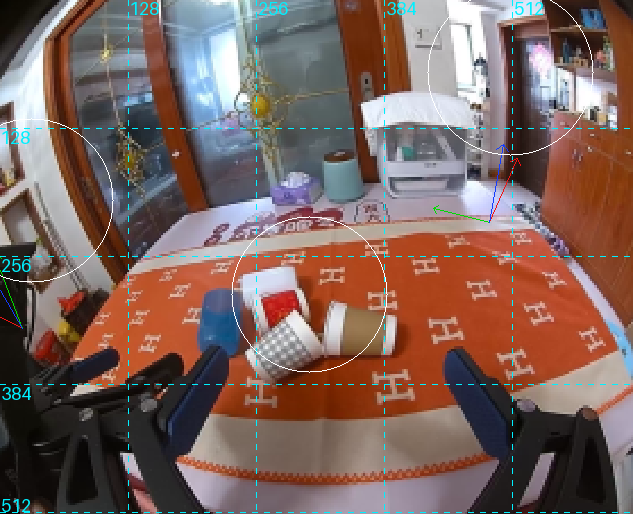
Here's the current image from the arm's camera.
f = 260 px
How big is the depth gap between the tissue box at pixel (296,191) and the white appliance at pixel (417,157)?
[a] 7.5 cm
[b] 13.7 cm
b

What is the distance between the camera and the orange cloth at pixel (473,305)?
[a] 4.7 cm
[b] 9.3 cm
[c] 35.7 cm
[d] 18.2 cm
c

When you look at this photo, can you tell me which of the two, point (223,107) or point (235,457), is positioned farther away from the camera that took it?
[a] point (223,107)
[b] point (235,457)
a

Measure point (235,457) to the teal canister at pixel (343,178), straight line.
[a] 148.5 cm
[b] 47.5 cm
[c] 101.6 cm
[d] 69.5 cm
d

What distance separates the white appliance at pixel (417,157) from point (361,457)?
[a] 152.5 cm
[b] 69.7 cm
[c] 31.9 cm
b

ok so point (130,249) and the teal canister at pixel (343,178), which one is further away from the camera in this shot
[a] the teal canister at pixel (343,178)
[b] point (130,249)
b

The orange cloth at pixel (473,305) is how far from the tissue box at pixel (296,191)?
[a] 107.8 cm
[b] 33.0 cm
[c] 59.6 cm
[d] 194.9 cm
c

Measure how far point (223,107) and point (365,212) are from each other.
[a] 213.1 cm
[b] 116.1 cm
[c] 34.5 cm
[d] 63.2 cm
d

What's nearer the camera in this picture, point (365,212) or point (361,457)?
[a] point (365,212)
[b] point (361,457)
b

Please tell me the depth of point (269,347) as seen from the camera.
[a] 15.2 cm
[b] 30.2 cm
b

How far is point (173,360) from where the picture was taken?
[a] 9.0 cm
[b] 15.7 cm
b

